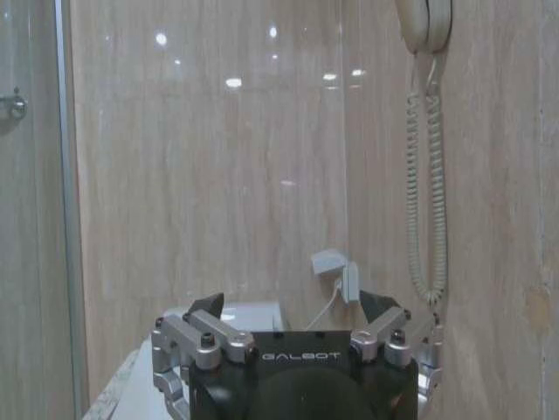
Estimate depth: the spot at pixel (x=271, y=143). No need to be exact. 905 millimetres
Tell me how far into the scene the spot at pixel (x=97, y=229) sits, measured from the camera. No need to be exact. 898 millimetres
Quick one: depth of the spot at pixel (x=439, y=89)? No need to be exact. 368 millimetres
How much distance separates the camera from the spot at pixel (x=181, y=293)? No need to be exact. 906 millimetres
